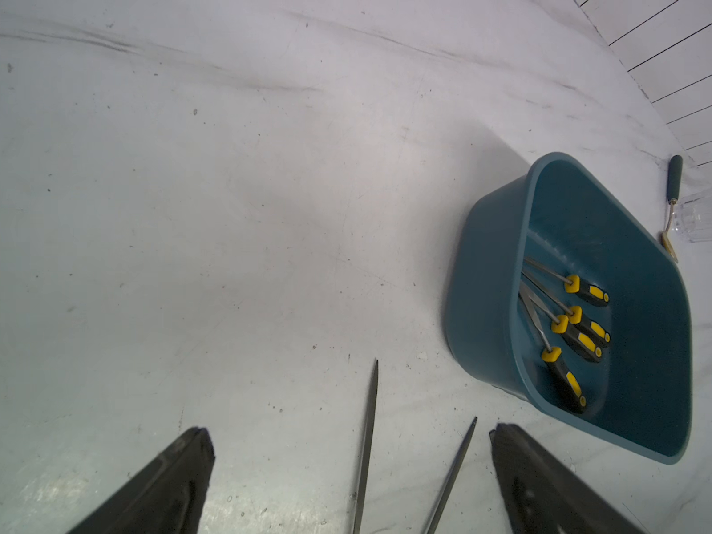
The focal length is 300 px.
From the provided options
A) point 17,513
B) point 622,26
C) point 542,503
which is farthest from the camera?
point 622,26

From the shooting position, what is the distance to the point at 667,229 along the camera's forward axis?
471 millimetres

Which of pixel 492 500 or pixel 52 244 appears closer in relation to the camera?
pixel 52 244

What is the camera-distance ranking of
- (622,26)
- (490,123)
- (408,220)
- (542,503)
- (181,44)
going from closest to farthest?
(542,503) → (181,44) → (408,220) → (490,123) → (622,26)

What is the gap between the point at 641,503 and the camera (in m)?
0.351

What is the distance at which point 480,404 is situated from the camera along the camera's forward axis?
241mm

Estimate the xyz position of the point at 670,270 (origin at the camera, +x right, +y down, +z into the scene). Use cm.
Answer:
(28.6, 0.3, 28.8)

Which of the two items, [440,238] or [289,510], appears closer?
[289,510]

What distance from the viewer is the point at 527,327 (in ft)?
0.900

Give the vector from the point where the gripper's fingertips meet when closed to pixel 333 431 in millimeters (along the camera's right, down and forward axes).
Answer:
(-9, 41, 83)

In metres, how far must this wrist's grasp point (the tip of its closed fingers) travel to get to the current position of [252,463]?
0.089

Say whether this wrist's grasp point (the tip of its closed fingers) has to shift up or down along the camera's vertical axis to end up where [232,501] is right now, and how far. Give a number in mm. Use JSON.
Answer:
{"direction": "down", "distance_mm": 60}

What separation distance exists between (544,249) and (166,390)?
1.049 ft

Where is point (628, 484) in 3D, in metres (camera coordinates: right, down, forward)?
(0.296, 0.223, 0.340)

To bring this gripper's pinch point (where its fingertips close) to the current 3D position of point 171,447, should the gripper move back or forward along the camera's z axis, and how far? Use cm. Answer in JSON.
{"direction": "back", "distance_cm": 1.9}

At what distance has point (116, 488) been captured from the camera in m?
0.125

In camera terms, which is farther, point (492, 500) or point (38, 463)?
point (492, 500)

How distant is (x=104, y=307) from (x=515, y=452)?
16.9 cm

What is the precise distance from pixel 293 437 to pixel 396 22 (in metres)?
0.291

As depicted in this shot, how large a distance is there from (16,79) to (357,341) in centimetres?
20.3

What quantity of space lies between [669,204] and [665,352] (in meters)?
0.319

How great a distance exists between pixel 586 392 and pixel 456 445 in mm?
168

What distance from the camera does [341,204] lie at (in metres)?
0.198

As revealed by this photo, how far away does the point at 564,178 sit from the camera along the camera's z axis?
0.753 feet

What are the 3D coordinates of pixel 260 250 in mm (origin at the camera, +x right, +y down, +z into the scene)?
(-55, -9, 168)

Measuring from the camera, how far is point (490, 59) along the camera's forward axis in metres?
0.299

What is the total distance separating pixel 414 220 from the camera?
227 mm
